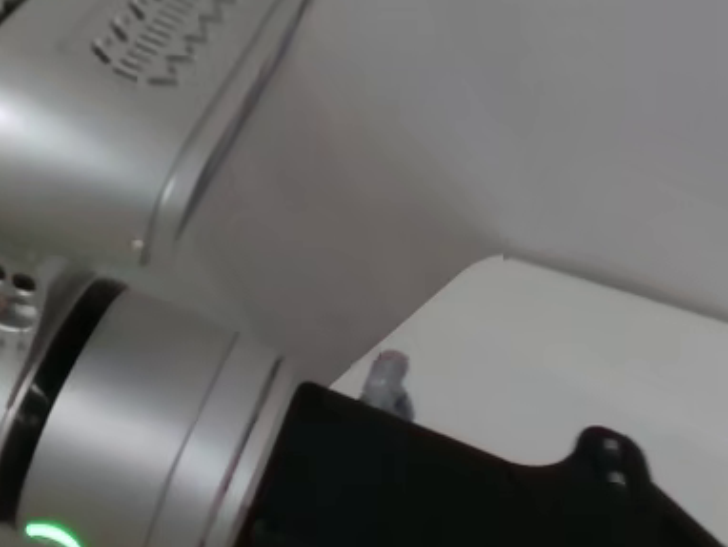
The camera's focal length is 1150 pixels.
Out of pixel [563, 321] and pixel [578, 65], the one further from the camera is pixel [563, 321].
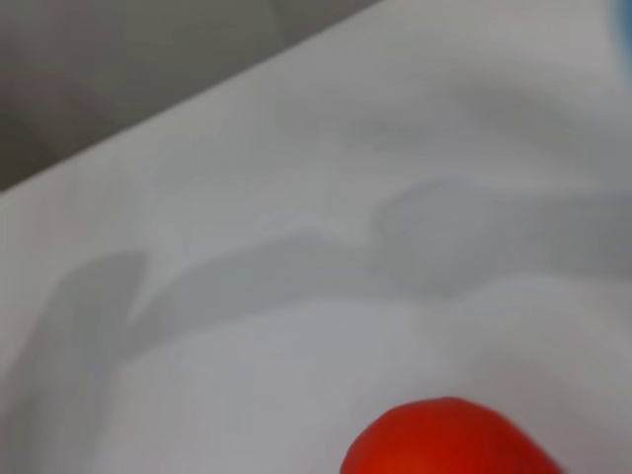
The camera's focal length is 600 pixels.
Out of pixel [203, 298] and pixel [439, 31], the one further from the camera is pixel [439, 31].
